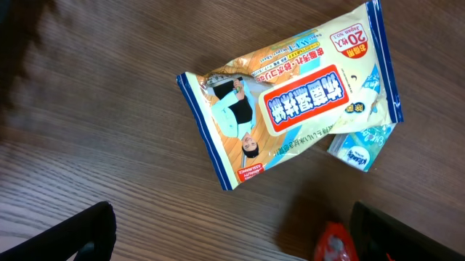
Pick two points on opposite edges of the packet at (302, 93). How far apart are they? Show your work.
Real span ≈ 21.7 cm
Endpoints: (201, 133), (390, 60)
Span in the image = √((390 - 201)² + (133 - 60)²) = 203 px
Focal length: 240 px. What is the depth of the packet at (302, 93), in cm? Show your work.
Distance from the camera = focal length · real span / span in the image = 240 · 21.7 / 203 = 25.7 cm
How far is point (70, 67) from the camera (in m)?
0.24
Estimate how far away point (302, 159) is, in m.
0.30
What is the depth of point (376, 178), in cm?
32.7
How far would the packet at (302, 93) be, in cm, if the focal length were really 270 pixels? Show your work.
Distance from the camera = focal length · real span / span in the image = 270 · 21.7 / 203 = 28.9 cm
